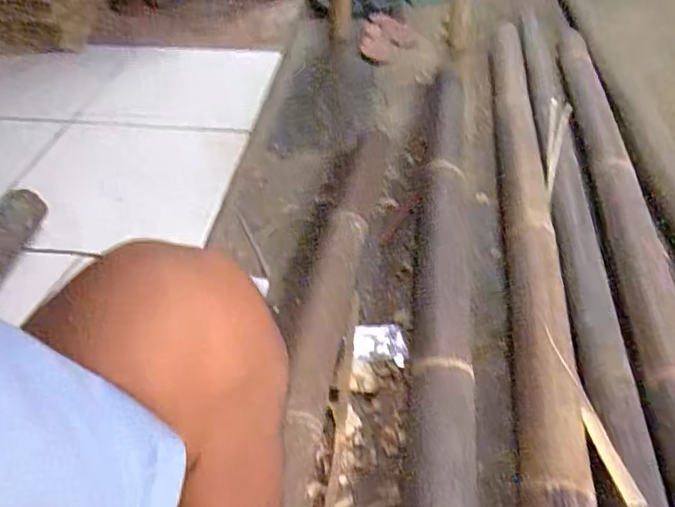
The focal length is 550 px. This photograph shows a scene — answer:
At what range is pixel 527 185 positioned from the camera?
1014 millimetres

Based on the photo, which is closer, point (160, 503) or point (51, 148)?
point (160, 503)

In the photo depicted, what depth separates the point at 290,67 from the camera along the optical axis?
1.435 m

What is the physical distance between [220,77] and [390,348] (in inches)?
30.04

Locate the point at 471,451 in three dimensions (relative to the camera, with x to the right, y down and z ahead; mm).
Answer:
(166, 245, 678)

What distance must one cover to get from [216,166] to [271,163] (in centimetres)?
12.6

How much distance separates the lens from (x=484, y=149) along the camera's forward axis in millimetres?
1226

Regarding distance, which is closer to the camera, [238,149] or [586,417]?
[586,417]

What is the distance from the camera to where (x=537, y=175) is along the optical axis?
103.4 centimetres

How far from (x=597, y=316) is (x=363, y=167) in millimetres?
650

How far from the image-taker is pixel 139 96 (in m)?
1.146

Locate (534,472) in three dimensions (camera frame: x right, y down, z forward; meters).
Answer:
(0.221, 0.247, 0.617)

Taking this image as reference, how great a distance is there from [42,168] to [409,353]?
0.903m

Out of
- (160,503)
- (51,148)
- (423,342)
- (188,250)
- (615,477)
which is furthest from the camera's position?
(51,148)

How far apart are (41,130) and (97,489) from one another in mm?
1129

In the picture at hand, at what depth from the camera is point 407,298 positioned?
34.94 inches

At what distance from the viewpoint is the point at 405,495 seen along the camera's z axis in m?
0.648

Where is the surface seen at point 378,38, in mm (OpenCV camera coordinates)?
(114, -597, 1522)

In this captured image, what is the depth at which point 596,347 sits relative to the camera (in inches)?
28.60

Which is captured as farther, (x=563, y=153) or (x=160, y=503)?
(x=563, y=153)

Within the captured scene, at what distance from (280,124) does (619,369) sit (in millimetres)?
858

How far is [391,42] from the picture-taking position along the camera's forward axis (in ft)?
4.985

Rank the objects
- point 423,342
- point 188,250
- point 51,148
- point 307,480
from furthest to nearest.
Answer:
point 51,148 → point 423,342 → point 307,480 → point 188,250
